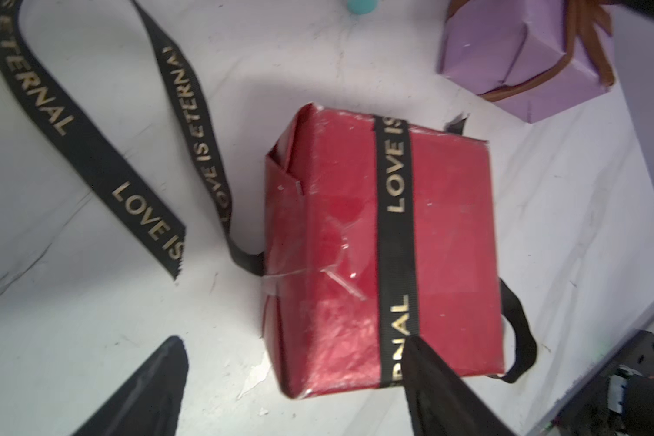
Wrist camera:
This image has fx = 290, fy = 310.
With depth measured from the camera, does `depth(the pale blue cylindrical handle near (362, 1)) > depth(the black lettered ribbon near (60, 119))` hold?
Yes
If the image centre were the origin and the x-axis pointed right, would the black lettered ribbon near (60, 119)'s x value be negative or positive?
Negative
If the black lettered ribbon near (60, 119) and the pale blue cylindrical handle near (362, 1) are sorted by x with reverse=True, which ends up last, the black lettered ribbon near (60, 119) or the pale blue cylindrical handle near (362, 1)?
The black lettered ribbon
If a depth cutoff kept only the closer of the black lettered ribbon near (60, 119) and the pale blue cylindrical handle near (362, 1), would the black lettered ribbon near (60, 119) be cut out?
No
